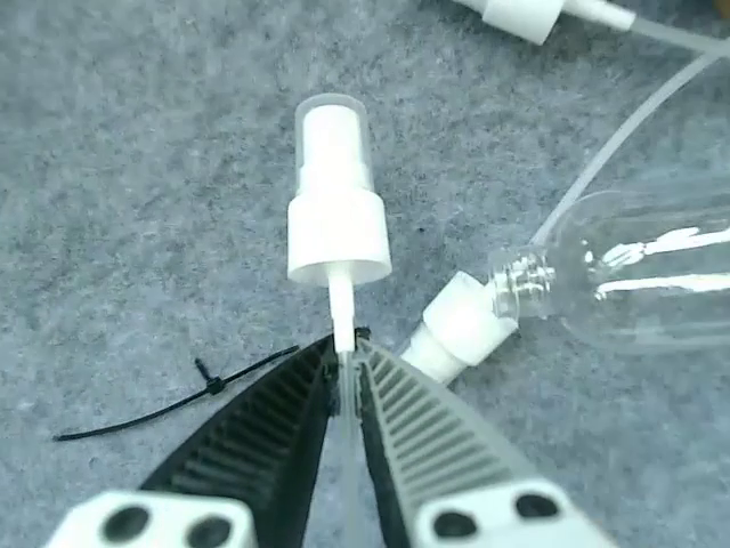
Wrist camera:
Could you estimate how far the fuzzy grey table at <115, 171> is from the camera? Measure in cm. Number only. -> 16.8
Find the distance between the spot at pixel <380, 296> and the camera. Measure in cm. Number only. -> 16.4
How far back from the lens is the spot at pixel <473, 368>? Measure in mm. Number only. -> 165
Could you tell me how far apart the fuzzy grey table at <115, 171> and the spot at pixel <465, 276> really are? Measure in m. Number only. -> 0.117
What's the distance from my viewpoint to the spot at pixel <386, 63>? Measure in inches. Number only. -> 5.7
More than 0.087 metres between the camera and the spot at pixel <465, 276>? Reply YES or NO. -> YES
